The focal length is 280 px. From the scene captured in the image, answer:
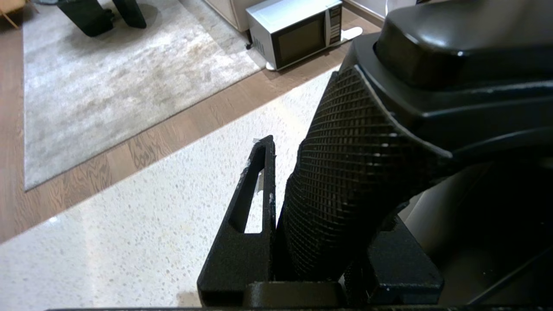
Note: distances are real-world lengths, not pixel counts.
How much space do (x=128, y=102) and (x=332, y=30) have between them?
56.42 inches

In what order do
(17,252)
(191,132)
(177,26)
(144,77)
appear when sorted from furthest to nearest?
(177,26) → (144,77) → (191,132) → (17,252)

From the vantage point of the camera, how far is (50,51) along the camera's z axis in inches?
96.32

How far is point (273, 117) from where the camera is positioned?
1.344ft

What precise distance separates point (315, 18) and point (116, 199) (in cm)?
160.3

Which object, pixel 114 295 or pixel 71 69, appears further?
pixel 71 69

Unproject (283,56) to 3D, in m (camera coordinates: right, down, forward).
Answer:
(0.046, -0.643, 1.743)

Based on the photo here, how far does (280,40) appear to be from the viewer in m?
1.642

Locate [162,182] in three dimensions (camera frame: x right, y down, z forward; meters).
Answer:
(-0.156, 0.033, 0.383)

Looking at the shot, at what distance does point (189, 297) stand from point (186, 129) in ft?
4.859

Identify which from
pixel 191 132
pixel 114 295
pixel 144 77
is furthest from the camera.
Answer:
pixel 144 77

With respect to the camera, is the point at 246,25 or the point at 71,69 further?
the point at 71,69

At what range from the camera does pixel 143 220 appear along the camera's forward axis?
1.162ft

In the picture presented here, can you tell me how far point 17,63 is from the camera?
2.415 metres

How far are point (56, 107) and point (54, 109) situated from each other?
0.020m

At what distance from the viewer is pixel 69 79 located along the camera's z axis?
216.5cm

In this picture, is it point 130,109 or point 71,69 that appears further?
point 71,69

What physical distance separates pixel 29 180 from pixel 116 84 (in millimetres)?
831

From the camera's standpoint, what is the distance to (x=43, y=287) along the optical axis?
0.323m

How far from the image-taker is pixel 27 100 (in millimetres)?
2084

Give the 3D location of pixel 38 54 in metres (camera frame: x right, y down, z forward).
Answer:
(-2.089, -0.921, 2.449)

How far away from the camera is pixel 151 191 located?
37.8 centimetres

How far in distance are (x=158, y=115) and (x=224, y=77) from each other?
1.641ft
